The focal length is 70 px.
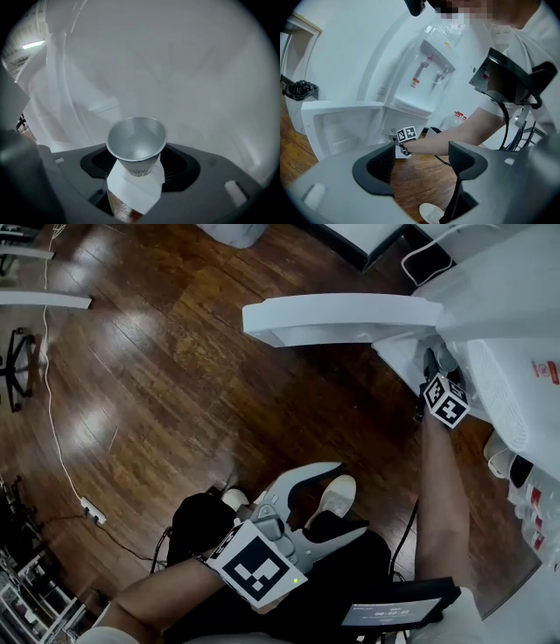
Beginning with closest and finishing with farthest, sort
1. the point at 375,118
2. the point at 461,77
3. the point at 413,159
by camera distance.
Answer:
1. the point at 375,118
2. the point at 413,159
3. the point at 461,77

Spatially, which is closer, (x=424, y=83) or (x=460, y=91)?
(x=424, y=83)

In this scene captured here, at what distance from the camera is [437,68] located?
1.074 ft

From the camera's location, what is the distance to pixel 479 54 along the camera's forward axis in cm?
89.5

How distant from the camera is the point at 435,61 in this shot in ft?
0.993

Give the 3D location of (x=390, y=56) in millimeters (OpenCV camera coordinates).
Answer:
(-282, -505, 526)

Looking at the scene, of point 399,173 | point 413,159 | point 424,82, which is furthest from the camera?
point 413,159

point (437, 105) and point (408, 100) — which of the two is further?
point (437, 105)

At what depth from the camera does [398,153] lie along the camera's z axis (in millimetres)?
498

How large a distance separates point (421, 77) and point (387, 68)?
0.454 meters

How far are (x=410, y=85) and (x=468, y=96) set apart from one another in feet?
4.047

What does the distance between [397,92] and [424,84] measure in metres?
0.145

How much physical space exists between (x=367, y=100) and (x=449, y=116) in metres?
1.092

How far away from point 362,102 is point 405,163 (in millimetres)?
522

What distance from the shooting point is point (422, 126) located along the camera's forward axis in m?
0.489

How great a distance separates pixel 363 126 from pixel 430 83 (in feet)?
1.280

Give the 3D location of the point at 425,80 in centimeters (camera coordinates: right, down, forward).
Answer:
(2.7, -16.3, 34.2)

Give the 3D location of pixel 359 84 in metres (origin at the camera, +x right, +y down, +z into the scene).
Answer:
(-0.374, -0.168, 0.347)

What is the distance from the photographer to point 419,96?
368 millimetres

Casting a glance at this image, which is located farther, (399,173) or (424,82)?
(399,173)

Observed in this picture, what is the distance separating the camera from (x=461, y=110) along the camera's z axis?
1176 mm

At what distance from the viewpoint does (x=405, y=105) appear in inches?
11.92

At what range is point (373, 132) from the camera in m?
0.332
